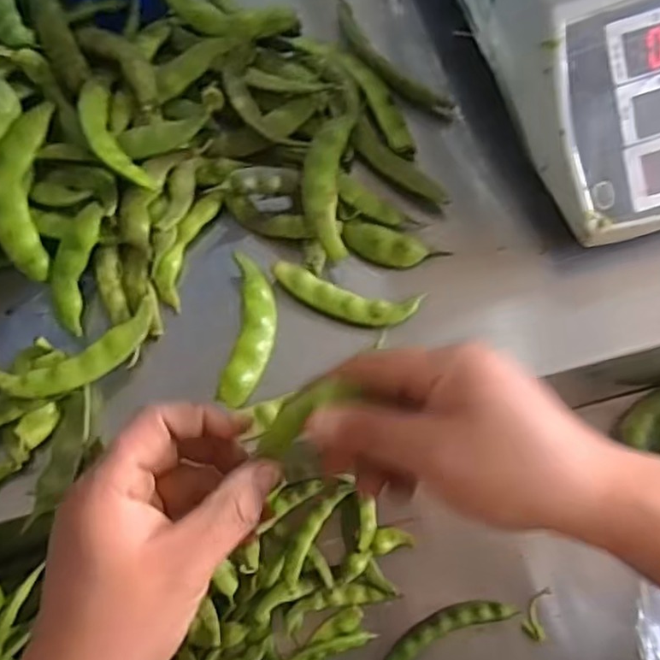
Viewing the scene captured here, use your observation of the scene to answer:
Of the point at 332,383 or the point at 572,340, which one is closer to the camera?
the point at 332,383

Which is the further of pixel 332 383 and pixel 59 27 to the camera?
pixel 59 27

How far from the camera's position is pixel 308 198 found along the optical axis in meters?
0.406

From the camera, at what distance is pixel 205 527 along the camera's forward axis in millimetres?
267

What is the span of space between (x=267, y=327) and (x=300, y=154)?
114 millimetres

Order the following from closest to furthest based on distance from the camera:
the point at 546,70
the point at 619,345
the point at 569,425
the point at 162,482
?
the point at 569,425, the point at 162,482, the point at 546,70, the point at 619,345

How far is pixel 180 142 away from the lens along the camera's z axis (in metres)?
0.416

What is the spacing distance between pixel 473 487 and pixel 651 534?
0.227 ft

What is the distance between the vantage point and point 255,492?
28.1 cm

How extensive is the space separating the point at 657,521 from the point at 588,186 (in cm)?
20.2

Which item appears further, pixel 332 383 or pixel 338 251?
pixel 338 251

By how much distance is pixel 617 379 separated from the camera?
1.677 ft

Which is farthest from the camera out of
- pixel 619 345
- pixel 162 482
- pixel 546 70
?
pixel 619 345

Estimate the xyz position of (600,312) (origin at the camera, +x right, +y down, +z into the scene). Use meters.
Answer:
(0.170, -0.011, 0.414)

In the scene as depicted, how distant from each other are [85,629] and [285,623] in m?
0.242

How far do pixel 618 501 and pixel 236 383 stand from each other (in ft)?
0.701

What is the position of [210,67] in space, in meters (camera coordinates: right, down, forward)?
(-0.075, -0.165, 0.433)

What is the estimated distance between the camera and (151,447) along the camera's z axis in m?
0.279

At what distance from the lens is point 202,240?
0.419 m

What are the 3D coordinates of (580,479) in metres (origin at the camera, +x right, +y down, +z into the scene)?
(0.097, 0.058, 0.249)

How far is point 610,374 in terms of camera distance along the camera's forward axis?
51.2 centimetres

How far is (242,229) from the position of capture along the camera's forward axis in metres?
0.421

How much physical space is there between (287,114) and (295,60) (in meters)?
0.049
